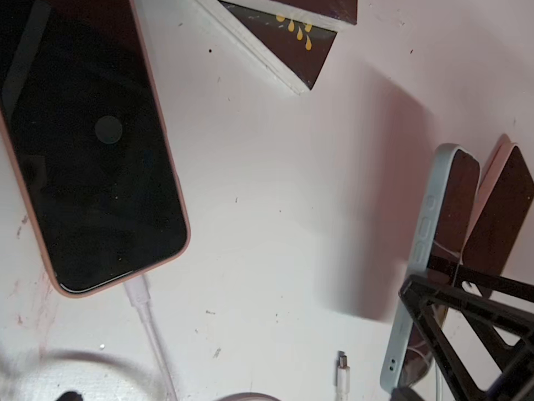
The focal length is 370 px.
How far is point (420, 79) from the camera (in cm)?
32.3
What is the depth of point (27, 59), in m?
0.17
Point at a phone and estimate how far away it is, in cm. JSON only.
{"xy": [48, 4], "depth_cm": 17.0}
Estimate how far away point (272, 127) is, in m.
0.25
